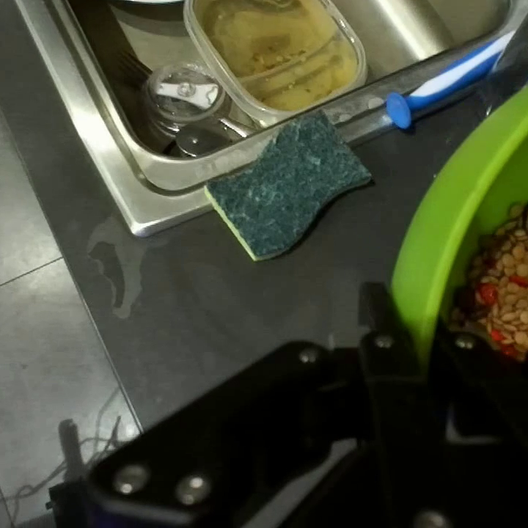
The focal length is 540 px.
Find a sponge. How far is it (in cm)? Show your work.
Pixel: (270, 199)
Edges: (231, 228), (344, 143)
Size in pixels = sqrt((344 - 231)**2 + (228 - 143)**2) = 141 px
Real size ~ 10.6 cm
Depth = focal length * real size / size in pixels = 540 * 10.6 / 141 = 40.6 cm
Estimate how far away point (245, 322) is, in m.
0.38
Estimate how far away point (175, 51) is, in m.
0.59
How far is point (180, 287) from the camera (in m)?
0.38
